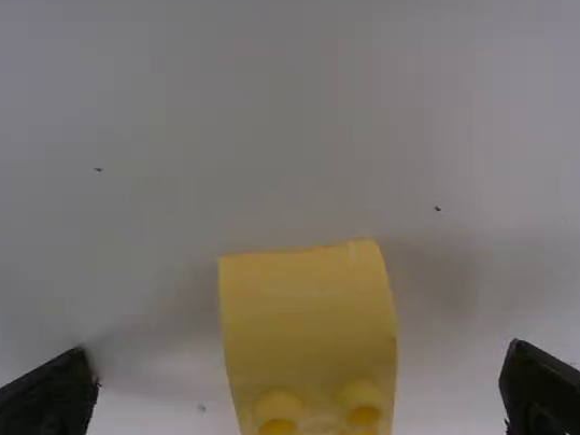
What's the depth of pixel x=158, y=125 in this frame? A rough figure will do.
0.07 m
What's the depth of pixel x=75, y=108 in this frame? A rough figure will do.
0.07 m
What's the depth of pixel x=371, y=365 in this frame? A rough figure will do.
0.08 m
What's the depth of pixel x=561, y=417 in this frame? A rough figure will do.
0.07 m
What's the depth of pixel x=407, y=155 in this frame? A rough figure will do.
0.08 m
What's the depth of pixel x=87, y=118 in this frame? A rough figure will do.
0.07 m
